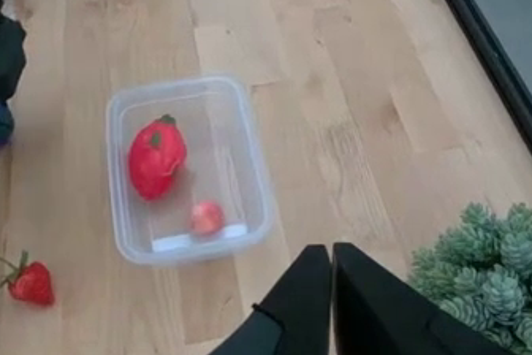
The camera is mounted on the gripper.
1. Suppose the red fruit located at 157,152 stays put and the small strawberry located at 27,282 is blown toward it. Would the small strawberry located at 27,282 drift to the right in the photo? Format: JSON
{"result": "yes"}
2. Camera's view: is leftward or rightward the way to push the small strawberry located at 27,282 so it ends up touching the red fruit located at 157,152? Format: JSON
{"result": "rightward"}
